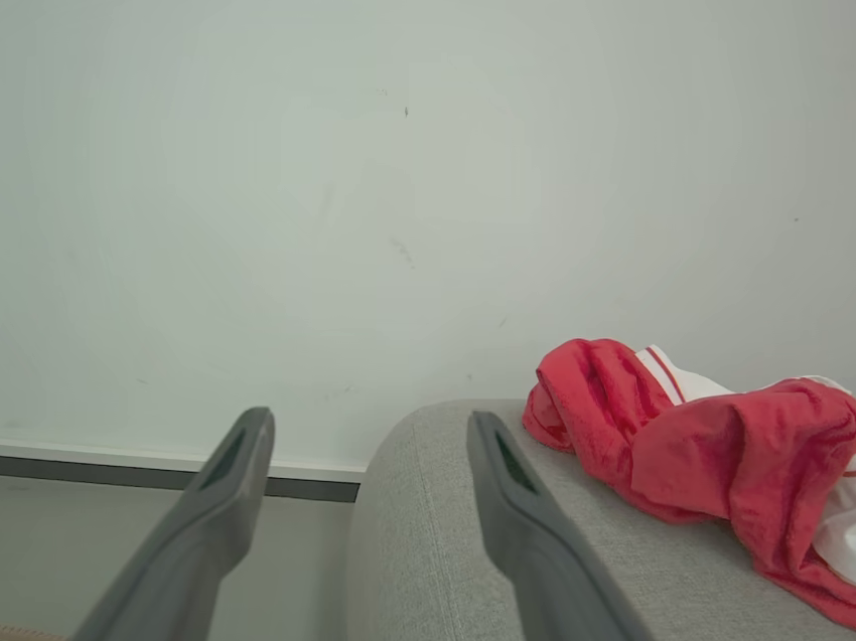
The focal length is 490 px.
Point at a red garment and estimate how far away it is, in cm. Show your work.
Location: (736, 457)
Edge pixels: (739, 538), (826, 386)
Span in the image = √((826 - 739)² + (538 - 386)²) = 175 px
Real span ≈ 10.0 cm
Distance from the camera = focal length × real span / span in the image = 490 × 10.0 / 175 = 28.0 cm
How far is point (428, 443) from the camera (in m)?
0.436
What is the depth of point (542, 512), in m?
0.079
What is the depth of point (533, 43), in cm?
54.8
